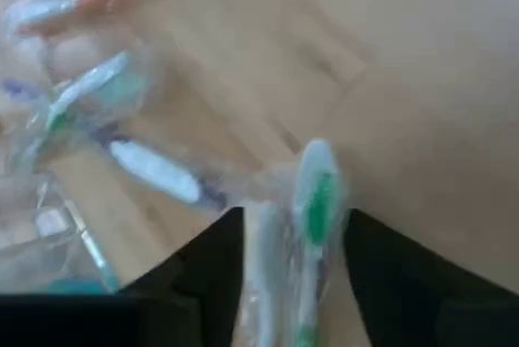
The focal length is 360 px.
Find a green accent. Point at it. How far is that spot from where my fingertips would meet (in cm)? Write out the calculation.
Where the fingertips would meet: at (295, 223), depth ≈ 10.9 cm
Green accent: at (322, 197), depth ≈ 10.8 cm
Ahead = object depth - fingertip depth = 10.8 - 10.9 = -0.1 cm
Right of the fingertips ≈ 0.8 cm
Down from the fingertips ≈ -0.8 cm
Distance = √(ahead² + right² + down²) = √((-0.1)² + 0.8² + (-0.8)²) = 1.1 cm
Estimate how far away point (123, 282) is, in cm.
21.0
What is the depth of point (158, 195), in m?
0.17
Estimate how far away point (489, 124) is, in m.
0.09
